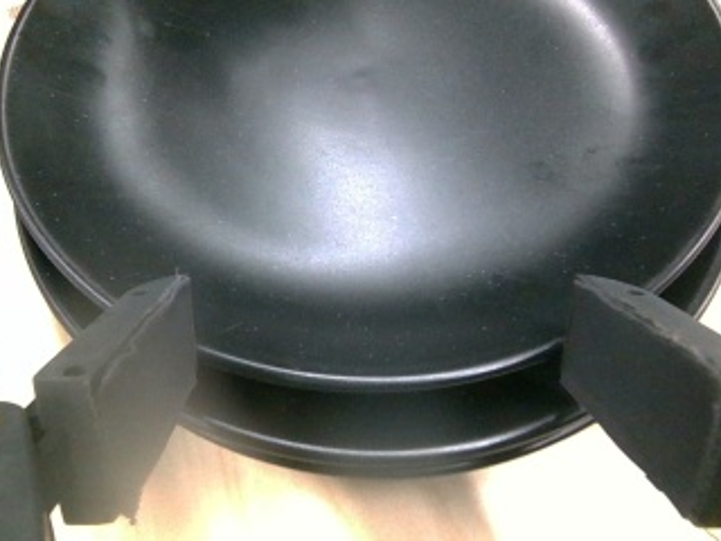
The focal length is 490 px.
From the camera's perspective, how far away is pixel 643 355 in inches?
2.96

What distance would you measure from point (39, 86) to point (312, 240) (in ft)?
0.314

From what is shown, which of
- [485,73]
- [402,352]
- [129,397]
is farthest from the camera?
[485,73]

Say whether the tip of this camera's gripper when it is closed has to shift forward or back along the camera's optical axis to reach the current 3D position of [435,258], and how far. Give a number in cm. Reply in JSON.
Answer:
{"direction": "forward", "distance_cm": 2.2}

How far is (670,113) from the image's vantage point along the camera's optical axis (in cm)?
14.6

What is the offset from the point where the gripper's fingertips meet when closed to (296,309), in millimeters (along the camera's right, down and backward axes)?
(-19, 3, -8)

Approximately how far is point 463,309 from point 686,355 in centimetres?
5.3

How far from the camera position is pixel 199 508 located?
131mm

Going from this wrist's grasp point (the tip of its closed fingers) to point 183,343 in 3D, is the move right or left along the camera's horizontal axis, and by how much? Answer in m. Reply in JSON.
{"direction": "left", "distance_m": 0.034}

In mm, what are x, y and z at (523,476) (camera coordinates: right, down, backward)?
(44, 56, -136)

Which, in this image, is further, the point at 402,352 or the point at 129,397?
the point at 402,352

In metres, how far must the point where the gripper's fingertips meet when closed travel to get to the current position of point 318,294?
0.019

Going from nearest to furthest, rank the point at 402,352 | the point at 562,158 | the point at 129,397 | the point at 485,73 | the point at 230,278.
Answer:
the point at 129,397 → the point at 402,352 → the point at 230,278 → the point at 562,158 → the point at 485,73

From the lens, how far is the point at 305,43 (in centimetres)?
18.4

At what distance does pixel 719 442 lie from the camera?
0.066 meters

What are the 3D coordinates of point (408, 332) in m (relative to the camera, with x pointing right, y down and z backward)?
(0.011, 0.014, -0.111)

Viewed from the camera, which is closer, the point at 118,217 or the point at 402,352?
the point at 402,352

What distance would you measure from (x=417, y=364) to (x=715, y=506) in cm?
4.7

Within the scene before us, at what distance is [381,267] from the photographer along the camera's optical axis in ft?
0.437

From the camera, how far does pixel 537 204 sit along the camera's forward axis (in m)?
0.145

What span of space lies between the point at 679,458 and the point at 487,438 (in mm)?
30

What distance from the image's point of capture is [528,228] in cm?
13.9

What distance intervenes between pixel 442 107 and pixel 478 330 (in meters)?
0.096

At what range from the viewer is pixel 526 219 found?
14.2cm

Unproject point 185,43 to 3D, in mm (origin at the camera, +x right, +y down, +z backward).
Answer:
(-64, -83, -176)

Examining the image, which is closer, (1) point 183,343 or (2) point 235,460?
(1) point 183,343
